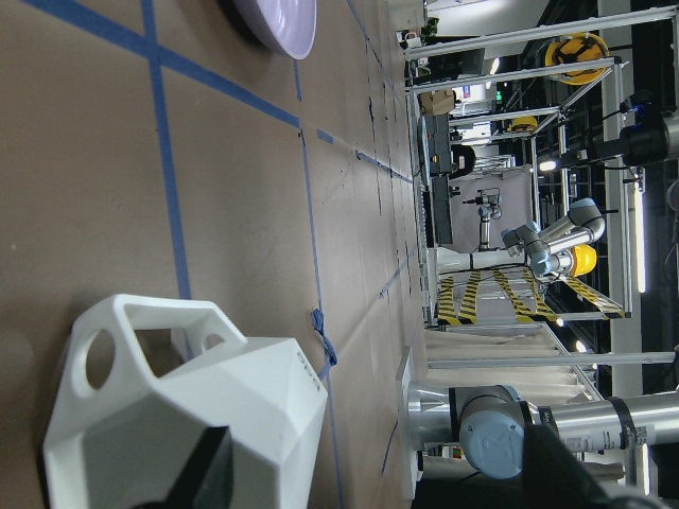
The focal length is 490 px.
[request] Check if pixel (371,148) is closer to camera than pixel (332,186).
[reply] No
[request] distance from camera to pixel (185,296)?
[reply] 24.3 cm
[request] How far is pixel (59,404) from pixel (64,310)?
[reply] 3.1 cm
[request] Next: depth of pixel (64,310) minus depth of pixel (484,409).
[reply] -76.1 cm
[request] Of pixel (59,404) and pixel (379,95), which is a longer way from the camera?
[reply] Pixel (379,95)
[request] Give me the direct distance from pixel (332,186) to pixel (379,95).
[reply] 56.6 cm
